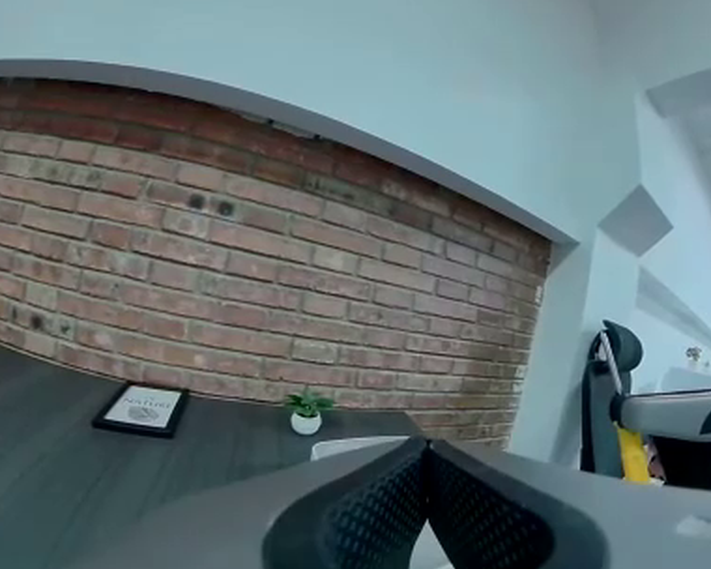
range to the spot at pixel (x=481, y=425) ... 855 mm
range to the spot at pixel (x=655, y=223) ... 682 mm
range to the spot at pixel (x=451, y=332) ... 812 mm
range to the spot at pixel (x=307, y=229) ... 703 mm
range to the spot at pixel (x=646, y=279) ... 970 mm
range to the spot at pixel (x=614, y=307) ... 764 mm
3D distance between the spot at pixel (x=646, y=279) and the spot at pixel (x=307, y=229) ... 1610 mm
